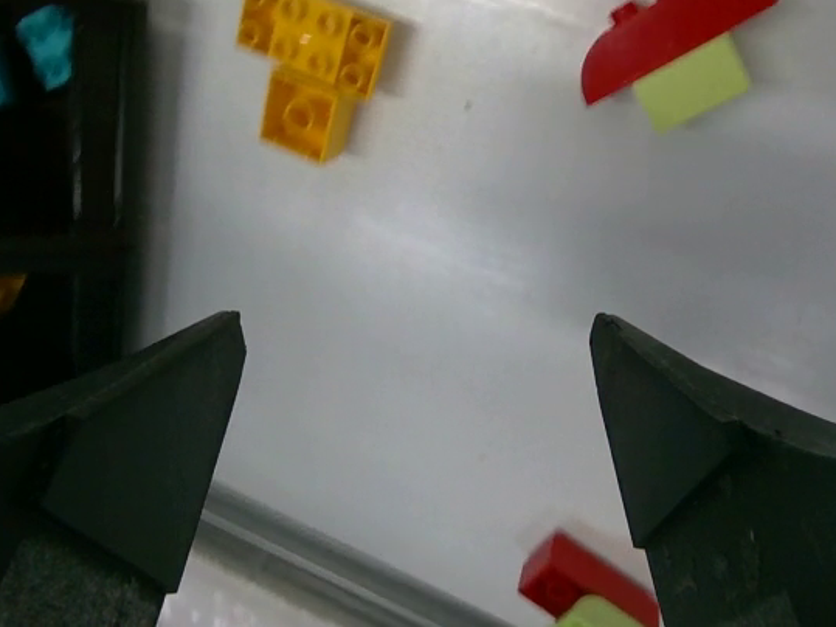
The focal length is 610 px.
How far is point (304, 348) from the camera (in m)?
0.325
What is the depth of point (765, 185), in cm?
22.8
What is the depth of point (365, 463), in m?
0.342
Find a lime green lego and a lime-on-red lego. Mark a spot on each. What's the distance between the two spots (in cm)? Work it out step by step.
Lime green lego: at (706, 76), depth: about 19.3 cm
Lime-on-red lego: at (695, 10), depth: about 18.7 cm
Offset across the image: about 2.0 cm
Depth offset = 19.3 - 18.7 = 0.6 cm
Straight-line distance = sqrt(offset across the image^2 + depth offset^2) = sqrt(2.0^2 + 0.6^2) = 2.1 cm
